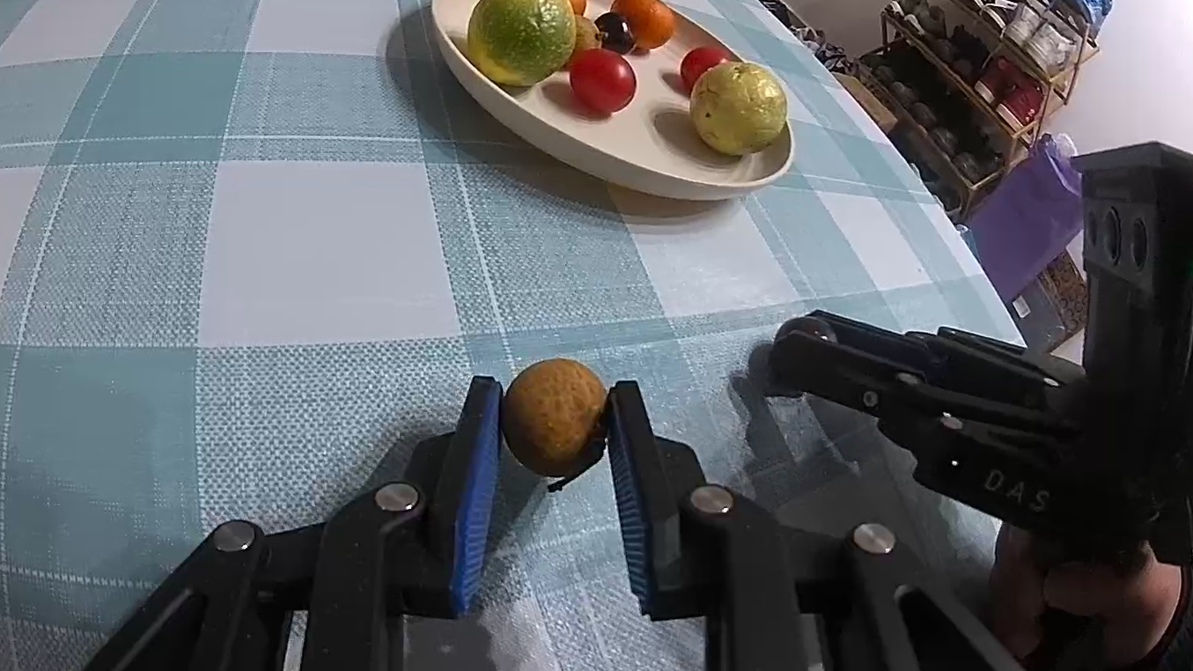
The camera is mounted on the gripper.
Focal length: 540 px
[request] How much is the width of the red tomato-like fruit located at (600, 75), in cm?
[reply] 3.0 cm
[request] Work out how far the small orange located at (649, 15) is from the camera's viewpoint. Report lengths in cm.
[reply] 31.2 cm
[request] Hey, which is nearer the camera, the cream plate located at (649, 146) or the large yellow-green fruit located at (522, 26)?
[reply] The large yellow-green fruit
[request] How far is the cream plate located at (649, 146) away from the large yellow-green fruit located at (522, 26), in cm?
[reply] 8.9 cm
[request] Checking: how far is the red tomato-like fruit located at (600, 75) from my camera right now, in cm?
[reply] 24.9 cm
